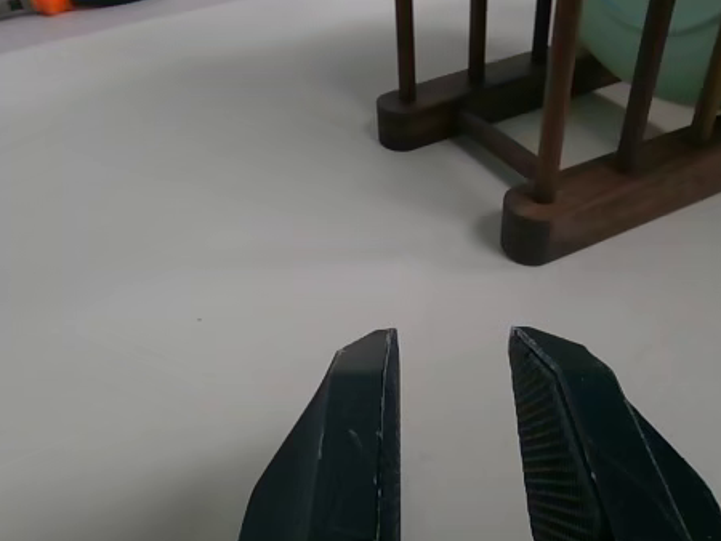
So is pixel x=311, y=428 further from the camera than 0.1 m, would you say?
[A] Yes
[B] No
Answer: B
So is pixel x=468, y=197 further from the camera than 0.2 m, would you say?
[A] Yes
[B] No
Answer: A
So is pixel x=475, y=52 further from the camera than 0.4 m, would you say?
[A] No
[B] Yes
Answer: A
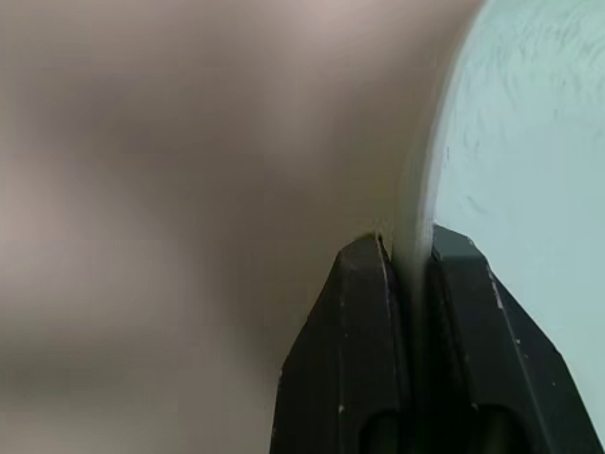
So is pixel x=419, y=318 further from the camera than 0.03 m, would you say?
[A] Yes
[B] No
Answer: A
So is pixel x=282, y=81 further from the camera than 0.063 m, would you say?
[A] No
[B] Yes
Answer: B
So is pixel x=550, y=155 further from the camera than 0.28 m, would you say?
[A] Yes
[B] No
Answer: B
